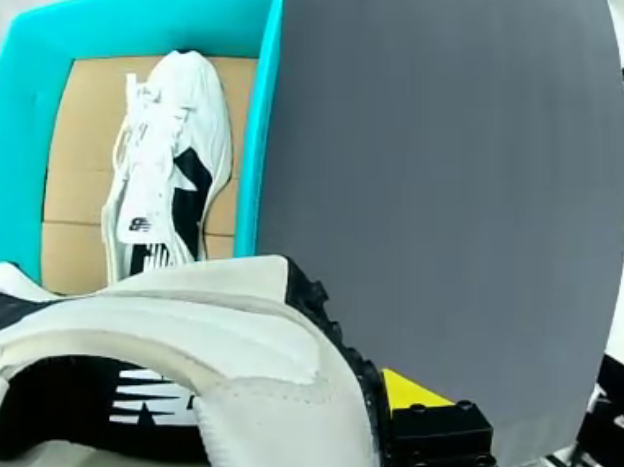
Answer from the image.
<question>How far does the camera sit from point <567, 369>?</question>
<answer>45.4 centimeters</answer>
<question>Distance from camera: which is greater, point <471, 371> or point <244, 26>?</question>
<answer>point <471, 371></answer>
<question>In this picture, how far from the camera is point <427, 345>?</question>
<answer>41.4 centimeters</answer>
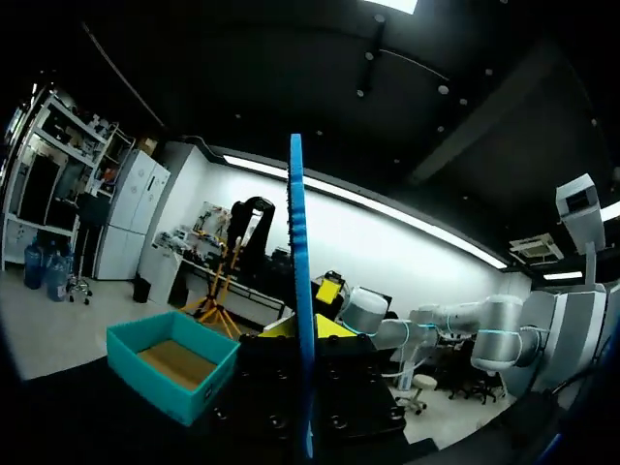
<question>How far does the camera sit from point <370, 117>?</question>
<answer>226.0 centimeters</answer>
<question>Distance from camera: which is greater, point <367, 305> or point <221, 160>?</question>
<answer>point <221, 160></answer>
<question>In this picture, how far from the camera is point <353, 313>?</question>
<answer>48.3 centimeters</answer>
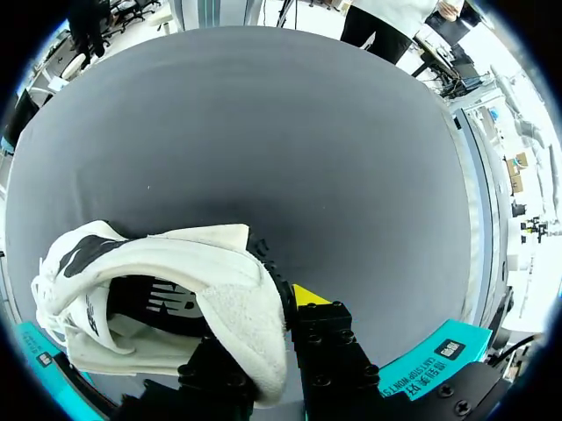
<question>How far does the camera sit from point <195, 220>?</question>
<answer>17.1 centimeters</answer>
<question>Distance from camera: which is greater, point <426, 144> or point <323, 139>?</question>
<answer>point <426, 144></answer>
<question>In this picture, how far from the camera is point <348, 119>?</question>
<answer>22.5 centimeters</answer>
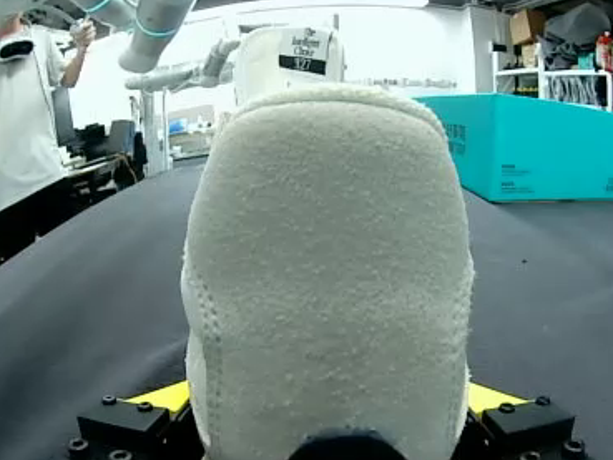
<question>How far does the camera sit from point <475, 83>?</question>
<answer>433.8 centimeters</answer>
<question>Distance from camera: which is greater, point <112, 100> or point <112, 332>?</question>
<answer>point <112, 100></answer>
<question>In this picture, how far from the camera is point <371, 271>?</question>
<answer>6.1 centimeters</answer>
